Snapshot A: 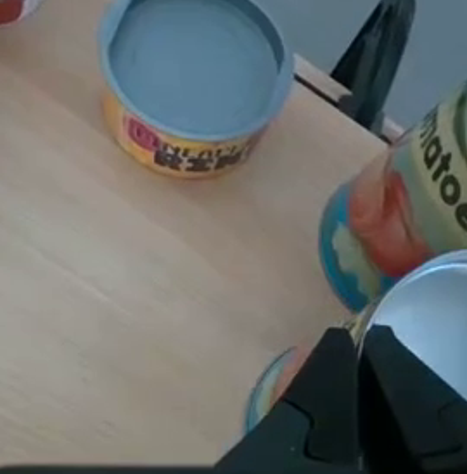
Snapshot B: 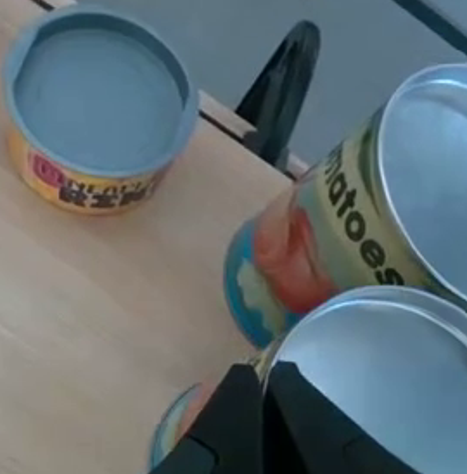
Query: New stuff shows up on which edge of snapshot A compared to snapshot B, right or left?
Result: Left
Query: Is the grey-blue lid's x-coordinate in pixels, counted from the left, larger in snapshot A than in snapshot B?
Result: Yes
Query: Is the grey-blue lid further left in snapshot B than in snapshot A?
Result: Yes
